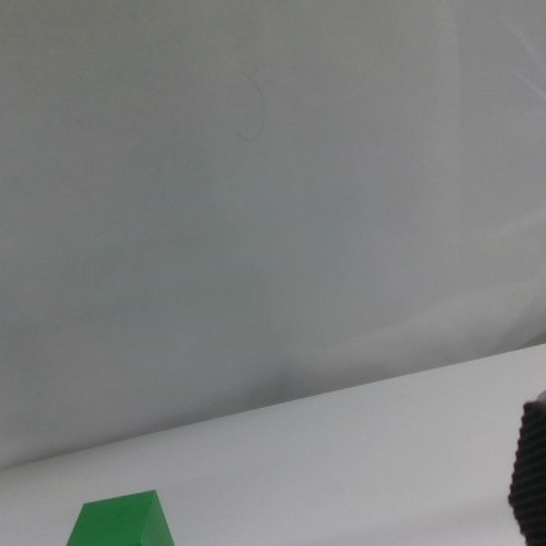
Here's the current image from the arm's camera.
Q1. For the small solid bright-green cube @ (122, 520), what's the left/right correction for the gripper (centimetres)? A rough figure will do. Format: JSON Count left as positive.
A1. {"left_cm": 6}

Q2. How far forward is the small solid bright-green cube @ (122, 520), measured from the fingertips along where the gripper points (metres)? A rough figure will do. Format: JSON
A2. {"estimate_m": 0.24}

